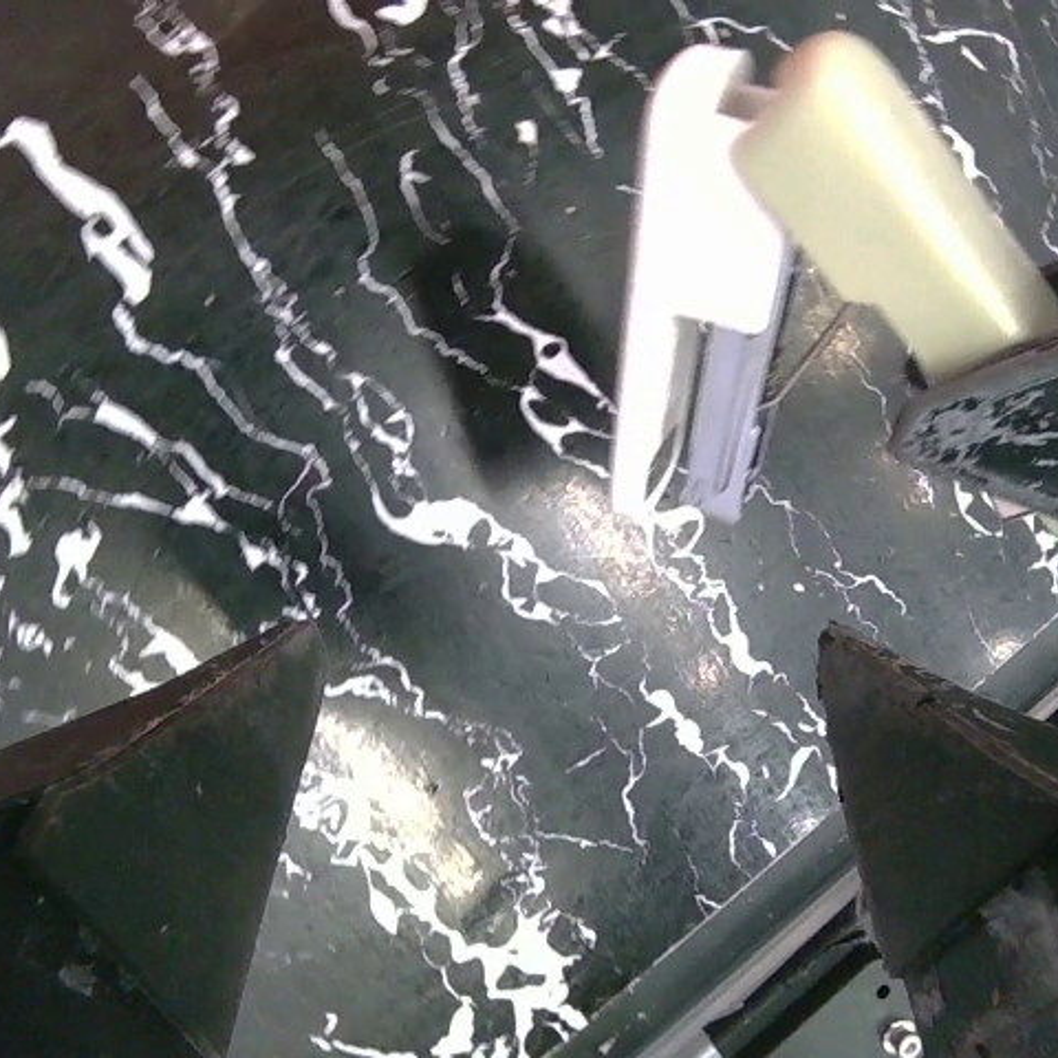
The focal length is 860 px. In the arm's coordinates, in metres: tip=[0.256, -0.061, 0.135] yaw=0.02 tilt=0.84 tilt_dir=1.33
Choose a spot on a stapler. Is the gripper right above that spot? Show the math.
Stapler: at (825, 166)
Where the gripper would land: (459, 572)
Gap right in the image ≈ 0.037 m
Gap up in the image ≈ 0.079 m
Image right, in the arm's axes = (cos(yaw), sin(yaw)) = (cos(0.02), sin(0.02)) = (1.000, 0.020)
Image up, in the arm's axes = (-sin(yaw), cos(yaw)) = (-0.020, 1.000)
Move = gap right · image right + gap up · image up = 0.037 · (1.000, 0.020) + 0.079 · (-0.020, 1.000) = (0.035, 0.080) m
Goal = tip + move = (0.256, -0.061) + (0.035, 0.080) = (0.291, 0.019) m
Distance to move = √(0.035² + 0.080²) = 0.087 m
Lined up (within 0.02 m)? 0.087 ≥ 0.02, so no
